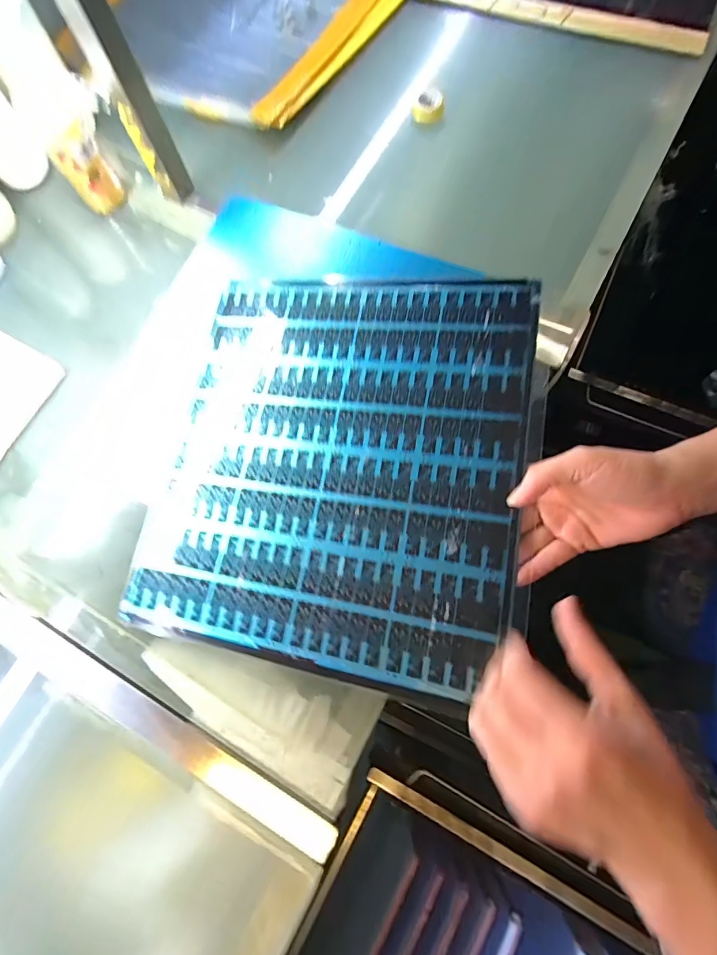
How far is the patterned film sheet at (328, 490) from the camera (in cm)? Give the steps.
Opposite edges: (366, 282), (369, 688)
True size ≈ 38.2 cm
Size in the image = √((369 − 366)² + (688 − 282)²) = 406 px
Focal length ≈ 420 px
Distance from the camera = focal length × true size ÷ size in the image = 420 × 38.2 ÷ 406 = 39.5 cm
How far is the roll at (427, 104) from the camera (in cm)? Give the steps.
Opposite edges: (428, 89), (428, 125)
True size ≈ 4.6 cm
Size in the image = 125 − 89 = 36 px
Distance from the camera = focal length × true size ÷ size in the image = 420 × 4.6 ÷ 36 = 53.7 cm
